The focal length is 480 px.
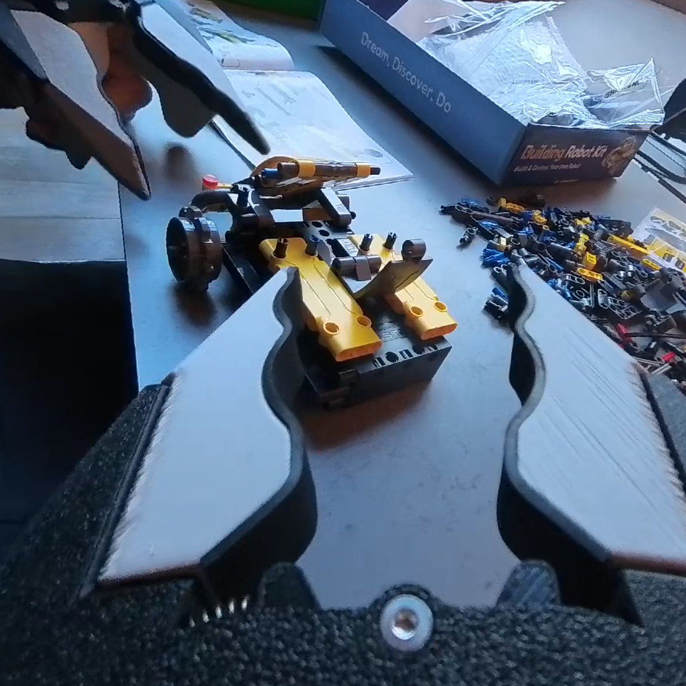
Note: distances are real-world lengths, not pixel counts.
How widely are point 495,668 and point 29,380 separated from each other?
30.5 cm

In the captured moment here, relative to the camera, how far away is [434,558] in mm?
181

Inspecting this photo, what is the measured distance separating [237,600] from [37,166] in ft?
5.27

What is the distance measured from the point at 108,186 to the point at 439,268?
1330 millimetres

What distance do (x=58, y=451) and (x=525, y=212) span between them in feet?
1.13

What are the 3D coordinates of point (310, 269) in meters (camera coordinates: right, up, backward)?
(-0.013, 0.035, -0.220)

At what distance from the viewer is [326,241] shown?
0.24 meters

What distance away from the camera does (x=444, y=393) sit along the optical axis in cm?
23.6

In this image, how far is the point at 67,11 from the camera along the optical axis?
26.3 cm

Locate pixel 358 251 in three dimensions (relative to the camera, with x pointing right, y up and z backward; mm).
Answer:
(9, 48, -242)

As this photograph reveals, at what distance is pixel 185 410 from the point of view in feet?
0.29

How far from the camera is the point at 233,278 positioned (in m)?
0.24

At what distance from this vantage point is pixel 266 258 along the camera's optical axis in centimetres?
22.7

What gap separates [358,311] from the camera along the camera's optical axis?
0.687ft

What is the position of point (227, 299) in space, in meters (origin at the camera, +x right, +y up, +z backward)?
(-0.055, 0.023, -0.249)

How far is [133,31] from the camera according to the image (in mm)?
290
